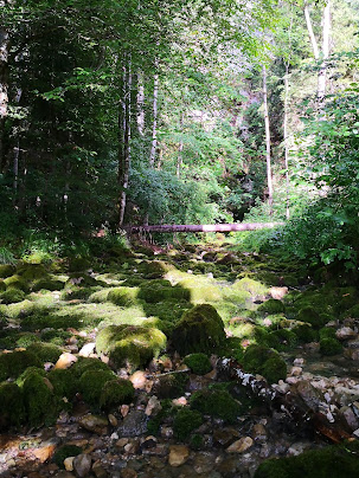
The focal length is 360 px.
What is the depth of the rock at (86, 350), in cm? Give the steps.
Endpoints: (78, 351), (95, 351)
Physical span ≈ 15.8 cm
Apparent span = 95 - 78 = 17 px
Distance = focal length * physical span / apparent span = 360 * 15.8 / 17 = 334.6 cm
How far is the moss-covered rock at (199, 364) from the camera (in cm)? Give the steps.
Endpoints: (184, 363), (211, 363)
Physical span ≈ 24.0 cm
Apparent span = 211 - 184 = 27 px
Distance = focal length * physical span / apparent span = 360 * 24.0 / 27 = 320.0 cm
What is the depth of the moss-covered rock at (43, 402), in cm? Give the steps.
Endpoints: (35, 370), (44, 425)
Physical span ≈ 38.9 cm
Apparent span = sqrt((44 - 35)^2 + (425 - 370)^2) = 56 px
Distance = focal length * physical span / apparent span = 360 * 38.9 / 56 = 250.1 cm
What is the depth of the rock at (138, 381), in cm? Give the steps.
Endpoints: (138, 370), (138, 389)
Physical span ≈ 16.0 cm
Apparent span = 389 - 370 = 19 px
Distance = focal length * physical span / apparent span = 360 * 16.0 / 19 = 303.2 cm
